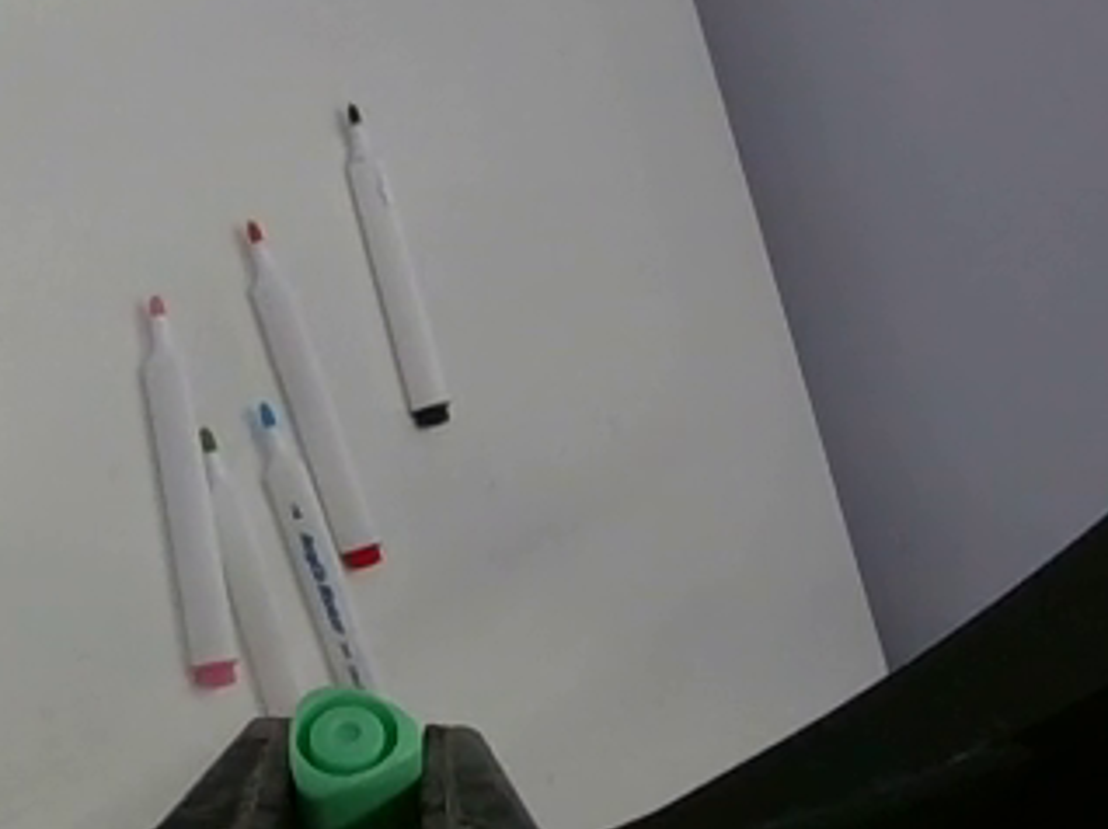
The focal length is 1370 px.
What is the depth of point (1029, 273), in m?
0.677
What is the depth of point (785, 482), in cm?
67.6
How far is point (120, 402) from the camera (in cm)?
37.4
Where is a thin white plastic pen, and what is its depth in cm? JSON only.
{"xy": [364, 175], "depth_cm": 46.1}
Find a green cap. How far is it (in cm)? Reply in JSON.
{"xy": [357, 750], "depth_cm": 12.5}
